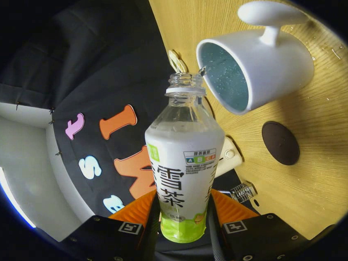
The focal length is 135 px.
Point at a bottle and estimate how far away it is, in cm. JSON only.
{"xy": [184, 174], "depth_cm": 8.4}
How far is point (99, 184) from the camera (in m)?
0.831
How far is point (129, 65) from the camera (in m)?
0.854
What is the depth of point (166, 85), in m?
0.822
